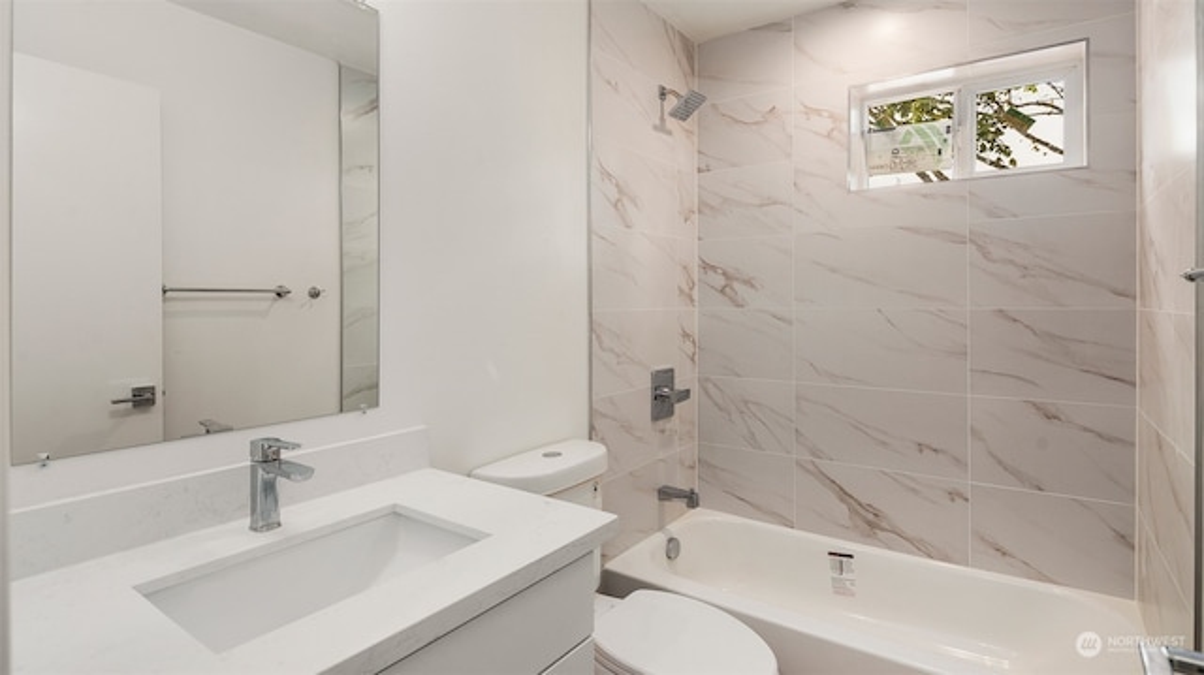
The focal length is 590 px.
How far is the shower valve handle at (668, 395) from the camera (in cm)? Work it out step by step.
Endpoints: (665, 367), (665, 420)
True size ≈ 21.1 cm
Size in pixels = 420 − 367 = 53 px
Depth = focal length × true size ÷ size in pixels = 590 × 21.1 ÷ 53 = 234.9 cm
